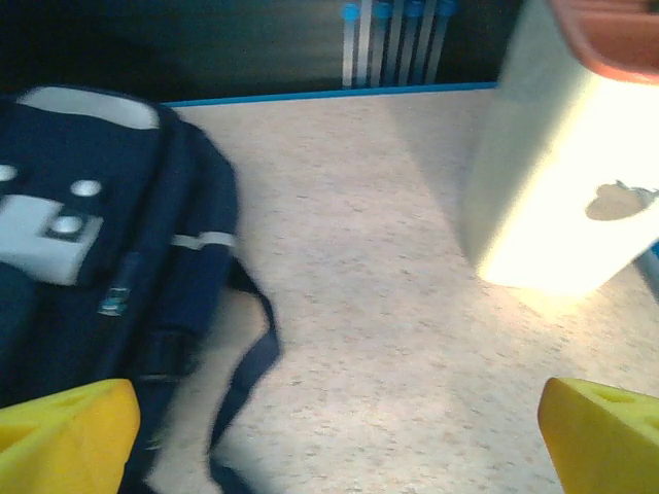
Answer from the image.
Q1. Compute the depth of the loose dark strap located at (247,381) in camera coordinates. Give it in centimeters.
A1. About 28.9 centimetres.

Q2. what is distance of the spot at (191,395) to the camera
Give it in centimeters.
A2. About 29.5 centimetres.

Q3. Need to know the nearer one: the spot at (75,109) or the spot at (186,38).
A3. The spot at (75,109).

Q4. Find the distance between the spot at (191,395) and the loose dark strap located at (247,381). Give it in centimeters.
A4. About 4.5 centimetres.

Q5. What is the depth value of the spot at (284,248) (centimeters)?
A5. About 37.0 centimetres.

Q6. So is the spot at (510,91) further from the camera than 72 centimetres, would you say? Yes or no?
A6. No.

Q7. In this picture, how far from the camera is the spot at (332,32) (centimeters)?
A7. About 46.7 centimetres.

